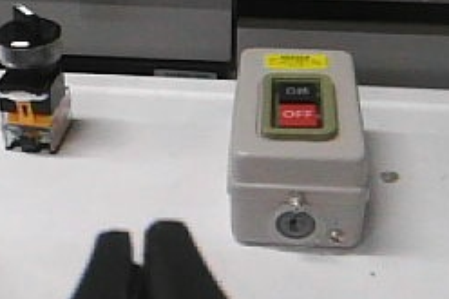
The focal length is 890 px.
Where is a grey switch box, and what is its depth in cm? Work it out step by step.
Location: (297, 162)
Endpoints: (230, 148), (364, 148)
Apparent span = 364 - 230 = 134 px
Real span ≈ 5.6 cm
Distance from the camera = focal length * real span / apparent span = 890 * 5.6 / 134 = 37.2 cm
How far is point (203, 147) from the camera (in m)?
0.471
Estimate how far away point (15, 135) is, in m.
0.468
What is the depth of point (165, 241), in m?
0.107
